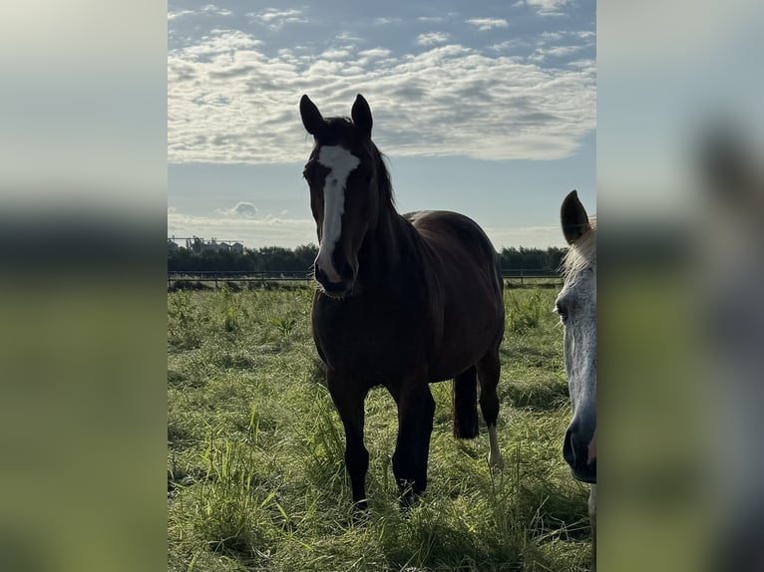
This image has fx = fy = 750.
**What depth would a depth sensor at the camera report for the dark bay horse at (396, 301)?
[1] 1.70 m [2] 3.62 m [3] 7.71 m [4] 0.80 m**
2

